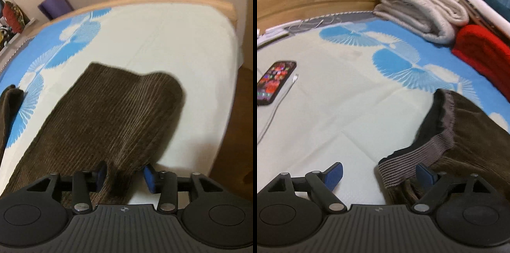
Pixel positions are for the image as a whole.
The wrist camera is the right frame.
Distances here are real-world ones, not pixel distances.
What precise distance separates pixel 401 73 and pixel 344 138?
0.907ft

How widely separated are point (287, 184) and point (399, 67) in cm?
44.1

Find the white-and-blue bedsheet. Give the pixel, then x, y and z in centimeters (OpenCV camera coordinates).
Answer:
(337,108), at (-9.3, -3.6, 28.4)

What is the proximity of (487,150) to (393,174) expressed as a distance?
11.57 inches

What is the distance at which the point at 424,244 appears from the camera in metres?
0.037

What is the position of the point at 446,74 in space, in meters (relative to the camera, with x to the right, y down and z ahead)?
(0.249, -0.205, 0.507)

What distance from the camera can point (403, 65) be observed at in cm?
45.2

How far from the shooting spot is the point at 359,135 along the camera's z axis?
0.262 m

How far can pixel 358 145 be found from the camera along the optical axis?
0.821 ft

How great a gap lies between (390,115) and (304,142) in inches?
7.15

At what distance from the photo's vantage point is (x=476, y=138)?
32.0 cm

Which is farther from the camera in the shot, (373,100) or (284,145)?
(373,100)

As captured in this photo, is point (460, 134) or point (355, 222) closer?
point (355, 222)

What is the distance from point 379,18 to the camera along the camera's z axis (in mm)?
755

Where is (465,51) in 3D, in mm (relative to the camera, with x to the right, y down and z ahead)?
(470, -435, 658)

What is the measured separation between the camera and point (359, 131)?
26.6cm

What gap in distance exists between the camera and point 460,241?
0.113ft

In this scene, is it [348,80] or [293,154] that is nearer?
[293,154]
